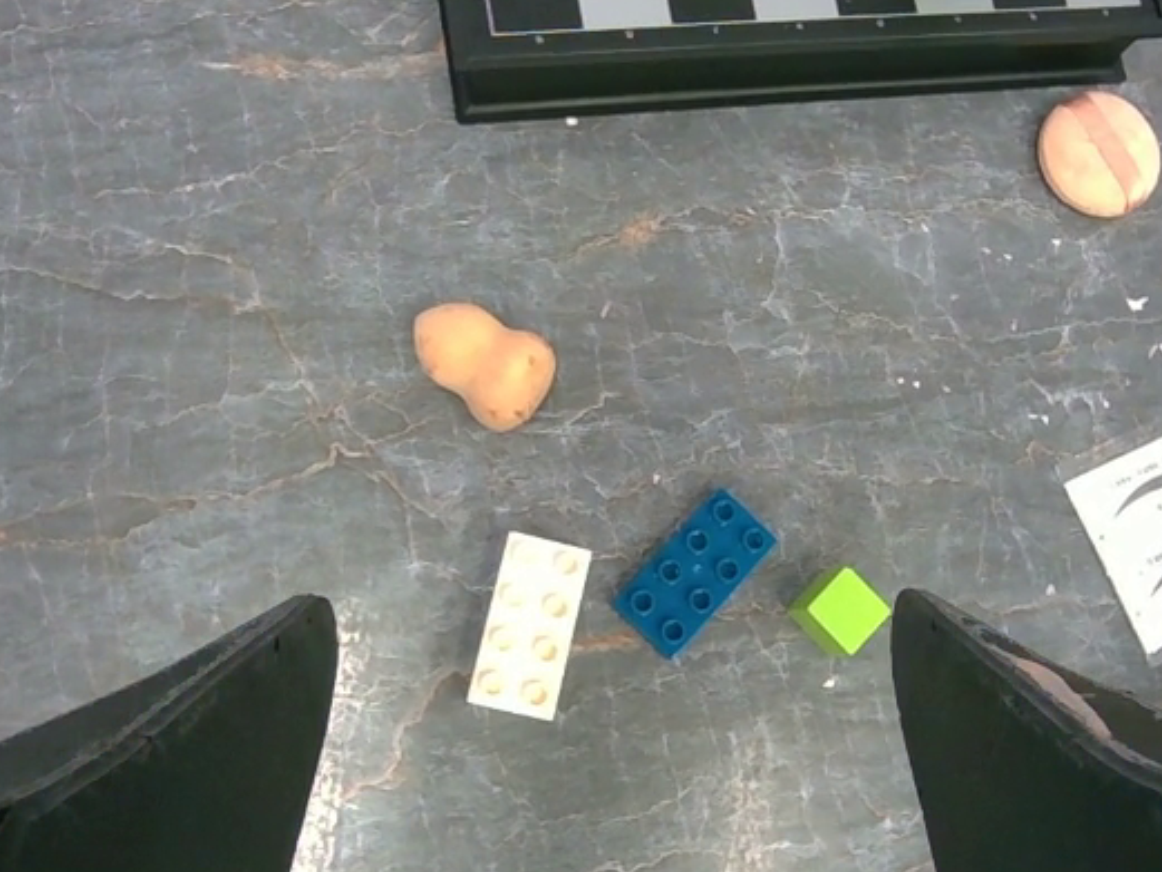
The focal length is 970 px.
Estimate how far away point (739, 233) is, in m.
0.410
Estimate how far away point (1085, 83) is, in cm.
45.0
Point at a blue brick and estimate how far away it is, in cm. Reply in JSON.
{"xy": [721, 543], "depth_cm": 37.6}
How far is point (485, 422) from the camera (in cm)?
36.0
